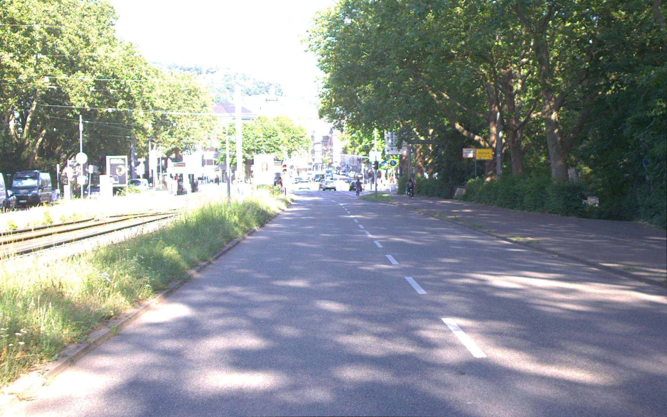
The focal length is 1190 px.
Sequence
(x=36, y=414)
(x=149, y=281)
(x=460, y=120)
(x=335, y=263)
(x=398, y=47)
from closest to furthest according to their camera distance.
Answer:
(x=36, y=414) → (x=149, y=281) → (x=335, y=263) → (x=398, y=47) → (x=460, y=120)

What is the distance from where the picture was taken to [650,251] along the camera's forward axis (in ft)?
75.9

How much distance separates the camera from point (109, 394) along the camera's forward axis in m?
8.60

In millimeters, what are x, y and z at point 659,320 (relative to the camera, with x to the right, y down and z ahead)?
(3644, 1283, 13225)

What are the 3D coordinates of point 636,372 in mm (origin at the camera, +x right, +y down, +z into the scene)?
(2447, 1338, 9549)

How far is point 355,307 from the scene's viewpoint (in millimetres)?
14421

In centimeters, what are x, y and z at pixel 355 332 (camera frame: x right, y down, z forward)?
(25, 129, 1207)

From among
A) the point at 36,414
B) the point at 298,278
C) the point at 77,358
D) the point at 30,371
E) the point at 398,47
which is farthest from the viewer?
the point at 398,47

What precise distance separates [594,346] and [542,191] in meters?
42.0

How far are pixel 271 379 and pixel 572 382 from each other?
7.55 ft

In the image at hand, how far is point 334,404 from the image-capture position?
322 inches

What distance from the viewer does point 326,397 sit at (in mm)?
8398

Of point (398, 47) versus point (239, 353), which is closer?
point (239, 353)

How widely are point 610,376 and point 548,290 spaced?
24.4 ft

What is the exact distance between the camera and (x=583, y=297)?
15.6 m

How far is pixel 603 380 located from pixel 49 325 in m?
4.55

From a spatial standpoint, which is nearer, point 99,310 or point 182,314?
point 99,310

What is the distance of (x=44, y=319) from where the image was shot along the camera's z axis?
10057 millimetres

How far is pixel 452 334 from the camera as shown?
39.0 feet

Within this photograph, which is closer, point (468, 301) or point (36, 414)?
point (36, 414)

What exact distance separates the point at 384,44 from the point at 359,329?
4828cm

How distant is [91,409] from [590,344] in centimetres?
517

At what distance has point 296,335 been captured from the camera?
11816mm
